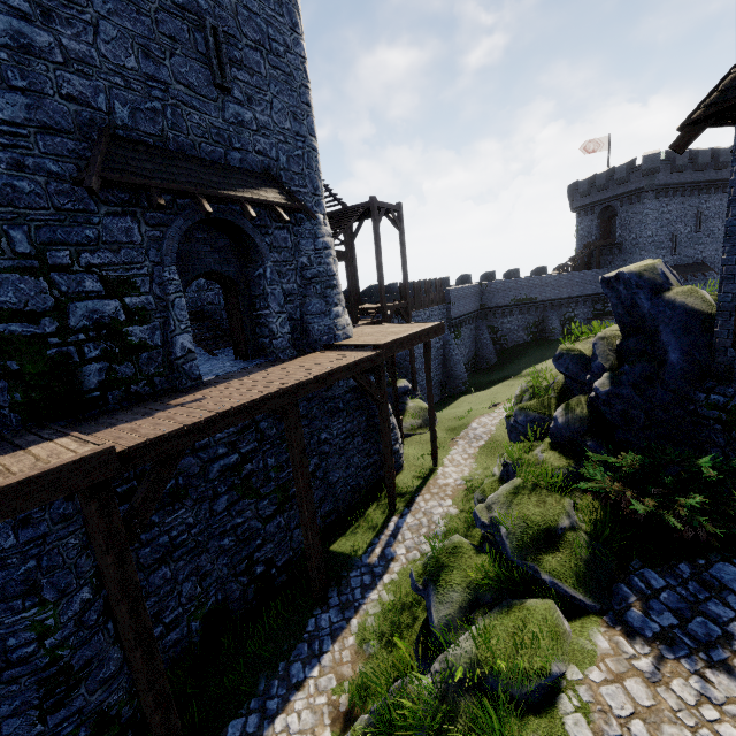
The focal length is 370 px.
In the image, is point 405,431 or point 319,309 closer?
point 319,309

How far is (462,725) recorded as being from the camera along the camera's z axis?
4.89 meters

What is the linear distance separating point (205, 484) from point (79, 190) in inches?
273

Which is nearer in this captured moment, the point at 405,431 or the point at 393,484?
the point at 393,484

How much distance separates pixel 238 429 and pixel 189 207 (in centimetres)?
585

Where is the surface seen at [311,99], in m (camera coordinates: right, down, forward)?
(-1.97, -9.30, 12.74)

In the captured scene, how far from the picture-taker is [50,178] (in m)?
7.01

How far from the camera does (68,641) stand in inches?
251

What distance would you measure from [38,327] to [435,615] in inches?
366

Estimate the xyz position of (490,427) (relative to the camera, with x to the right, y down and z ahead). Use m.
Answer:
(6.10, 2.95, 18.33)

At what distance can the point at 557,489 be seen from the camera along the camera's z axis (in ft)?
27.3

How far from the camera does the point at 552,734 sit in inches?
177

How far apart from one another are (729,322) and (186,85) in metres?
13.5

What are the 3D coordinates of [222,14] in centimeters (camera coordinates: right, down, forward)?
(-389, -945, 984)

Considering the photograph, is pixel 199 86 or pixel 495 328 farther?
pixel 495 328

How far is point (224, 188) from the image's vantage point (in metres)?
9.47

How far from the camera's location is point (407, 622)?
28.6 ft

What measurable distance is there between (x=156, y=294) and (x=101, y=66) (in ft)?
15.4

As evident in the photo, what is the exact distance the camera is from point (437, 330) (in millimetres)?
15062

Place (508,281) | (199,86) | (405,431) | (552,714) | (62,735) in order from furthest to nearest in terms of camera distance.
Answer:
(508,281) > (405,431) > (199,86) > (62,735) > (552,714)

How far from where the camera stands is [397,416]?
1712 cm

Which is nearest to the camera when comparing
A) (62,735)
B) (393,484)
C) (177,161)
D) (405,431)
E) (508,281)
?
(62,735)

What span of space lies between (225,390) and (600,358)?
9620 millimetres
